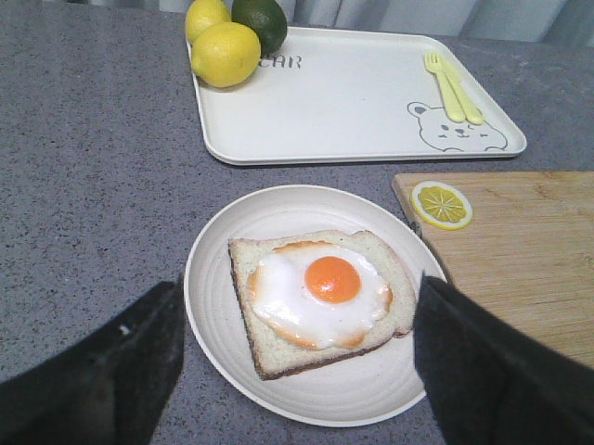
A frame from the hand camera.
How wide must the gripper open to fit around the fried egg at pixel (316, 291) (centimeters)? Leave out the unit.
9

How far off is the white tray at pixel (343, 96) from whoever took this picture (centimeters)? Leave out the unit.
55

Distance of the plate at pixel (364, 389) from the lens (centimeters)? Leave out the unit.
31

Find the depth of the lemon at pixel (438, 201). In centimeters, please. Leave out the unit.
43

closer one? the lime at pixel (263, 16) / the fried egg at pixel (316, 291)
fried egg

